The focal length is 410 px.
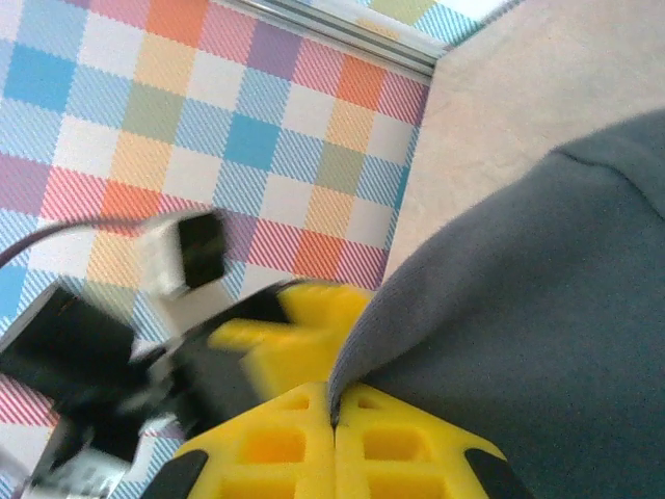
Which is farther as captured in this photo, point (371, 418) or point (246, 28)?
point (246, 28)

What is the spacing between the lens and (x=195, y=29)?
69.3 centimetres

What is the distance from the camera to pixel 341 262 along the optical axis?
0.799m

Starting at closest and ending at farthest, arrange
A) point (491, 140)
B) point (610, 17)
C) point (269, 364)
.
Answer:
point (269, 364), point (610, 17), point (491, 140)

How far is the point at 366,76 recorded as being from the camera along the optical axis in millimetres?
782

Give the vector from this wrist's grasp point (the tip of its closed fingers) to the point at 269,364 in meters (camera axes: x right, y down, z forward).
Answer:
(-0.026, 0.009, 0.065)

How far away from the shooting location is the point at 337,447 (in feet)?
0.211

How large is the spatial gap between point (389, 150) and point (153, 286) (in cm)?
66.7

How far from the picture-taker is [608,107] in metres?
0.376

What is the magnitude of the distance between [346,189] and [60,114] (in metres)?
0.497

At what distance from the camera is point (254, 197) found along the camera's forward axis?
29.27 inches

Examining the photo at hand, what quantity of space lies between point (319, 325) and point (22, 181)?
663 millimetres

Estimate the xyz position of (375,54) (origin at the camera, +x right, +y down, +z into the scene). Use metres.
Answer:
(0.079, -0.369, 0.769)

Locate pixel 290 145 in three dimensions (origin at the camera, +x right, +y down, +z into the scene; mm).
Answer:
(-81, -192, 754)

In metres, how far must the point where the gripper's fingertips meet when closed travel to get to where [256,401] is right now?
0.074

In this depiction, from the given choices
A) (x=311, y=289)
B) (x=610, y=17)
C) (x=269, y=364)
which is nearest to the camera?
(x=269, y=364)

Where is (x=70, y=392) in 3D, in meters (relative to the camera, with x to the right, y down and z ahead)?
(-0.151, 0.082, 0.230)

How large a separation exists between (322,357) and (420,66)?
0.750 metres

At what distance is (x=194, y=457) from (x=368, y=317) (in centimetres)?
4.3

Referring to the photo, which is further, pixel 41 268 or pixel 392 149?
pixel 392 149

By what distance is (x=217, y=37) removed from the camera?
703mm

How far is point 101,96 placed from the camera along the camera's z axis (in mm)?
662

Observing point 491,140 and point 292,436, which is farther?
point 491,140

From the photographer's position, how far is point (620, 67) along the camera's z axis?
14.67 inches

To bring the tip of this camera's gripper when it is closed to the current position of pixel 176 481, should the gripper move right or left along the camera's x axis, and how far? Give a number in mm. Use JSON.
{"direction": "left", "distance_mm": 23}

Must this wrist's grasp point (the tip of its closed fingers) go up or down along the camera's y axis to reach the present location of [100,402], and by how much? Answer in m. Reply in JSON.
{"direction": "down", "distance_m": 0.060}
